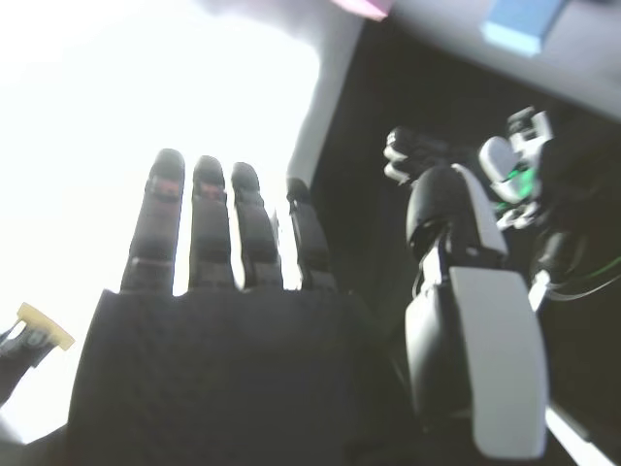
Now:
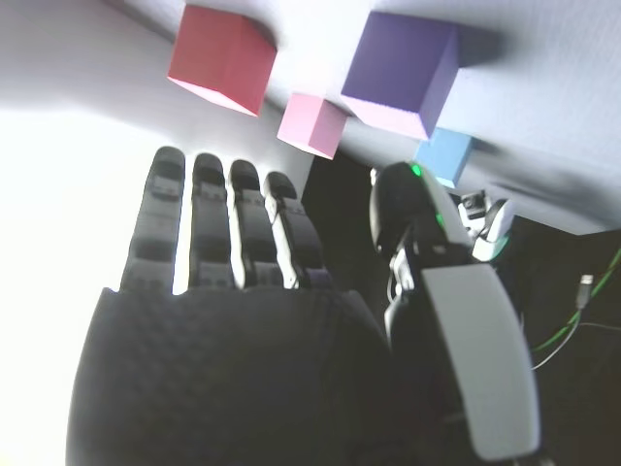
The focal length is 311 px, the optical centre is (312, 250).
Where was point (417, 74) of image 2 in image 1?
out of view
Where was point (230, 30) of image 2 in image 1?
out of view
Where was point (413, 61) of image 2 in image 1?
out of view
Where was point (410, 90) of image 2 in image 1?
out of view
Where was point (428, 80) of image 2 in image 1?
out of view
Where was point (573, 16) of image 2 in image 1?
out of view
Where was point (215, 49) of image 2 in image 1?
out of view
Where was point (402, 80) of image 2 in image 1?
out of view
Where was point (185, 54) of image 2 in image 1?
out of view
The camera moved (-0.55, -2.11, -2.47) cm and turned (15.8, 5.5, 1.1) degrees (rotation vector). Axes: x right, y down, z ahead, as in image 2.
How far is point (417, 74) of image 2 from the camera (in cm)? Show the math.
In image 1: out of view, so can't triangulate
Depth ≈ 15.6 cm
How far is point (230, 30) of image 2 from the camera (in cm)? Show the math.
In image 1: out of view, so can't triangulate
Depth ≈ 22.2 cm
